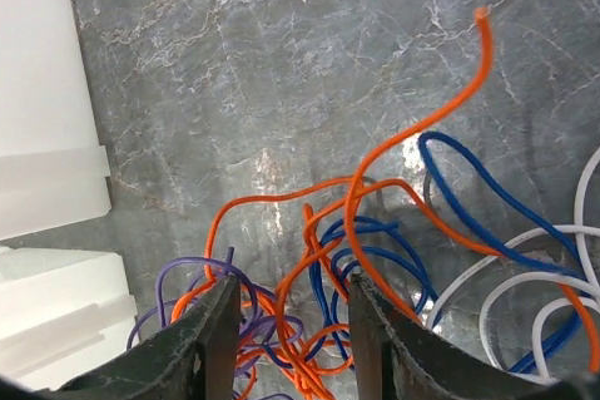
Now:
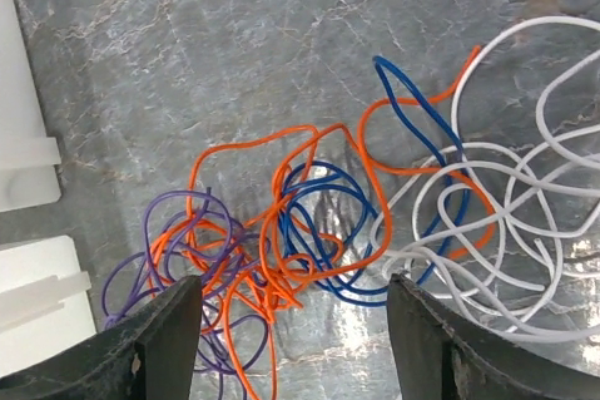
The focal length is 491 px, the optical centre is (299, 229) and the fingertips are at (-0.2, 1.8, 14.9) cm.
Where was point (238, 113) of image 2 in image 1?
[293, 155]
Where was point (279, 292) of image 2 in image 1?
[307, 379]
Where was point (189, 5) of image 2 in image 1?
[243, 15]
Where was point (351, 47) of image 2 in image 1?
[444, 89]
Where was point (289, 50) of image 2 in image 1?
[361, 85]
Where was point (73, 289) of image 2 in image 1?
[117, 315]
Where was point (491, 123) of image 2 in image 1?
out of view
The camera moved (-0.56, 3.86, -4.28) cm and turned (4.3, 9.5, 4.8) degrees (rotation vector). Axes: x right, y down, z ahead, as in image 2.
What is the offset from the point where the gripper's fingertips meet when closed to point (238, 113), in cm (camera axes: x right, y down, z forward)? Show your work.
In image 1: (293, 155)
Lens distortion: small
With the camera's turn undone = (293, 155) rotated by (-4.3, -9.5, -4.8) degrees = (206, 196)
Disparity in y = 196 - 113 = 83 px
Pixels from centre = 196 - 229 = -33 px
Depth = (focal length * move down - pixels from centre * move ahead) / disparity = (491 * 3.86 - (-33) * (-4.28)) / 83 = (1895.26 - 141.24) / 83 = 1754.02 / 83 = 21.1 cm
Right of the camera = (x - centre x) * depth / focal length = (238 - 299) * 21.1 / 491 = -2.6 cm
Down from the camera = (y - centre y) * depth / focal length = (113 - 229) * 21.1 / 491 = -5.0 cm
From the fingertips = (right, down, depth) - fingertips = (-2.6, -5.0, 21.1) - (-0.2, 1.8, 14.9) = (-2.4, -6.8, 6.2) cm
Between the fingers? no
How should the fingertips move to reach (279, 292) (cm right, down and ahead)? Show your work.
In image 1: (307, 379)
Lens distortion: small
With the camera's turn undone = (307, 379) rotated by (-4.3, -9.5, -4.8) degrees = (239, 424)
Disparity in y = 424 - 292 = 132 px
Pixels from centre = 424 - 229 = 195 px
Depth = (focal length * move down - pixels from centre * move ahead) / disparity = (491 * 3.86 - 195 * (-4.28)) / 132 = (1895.26 - (-834.6)) / 132 = 2729.86 / 132 = 20.7 cm
Right of the camera = (x - centre x) * depth / focal length = (279 - 299) * 20.7 / 491 = -0.8 cm
Down from the camera = (y - centre y) * depth / focal length = (292 - 229) * 20.7 / 491 = 2.7 cm
From the fingertips = (right, down, depth) - fingertips = (-0.8, 2.7, 20.7) - (-0.2, 1.8, 14.9) = (-0.6, 0.9, 5.8) cm
Between the fingers? no
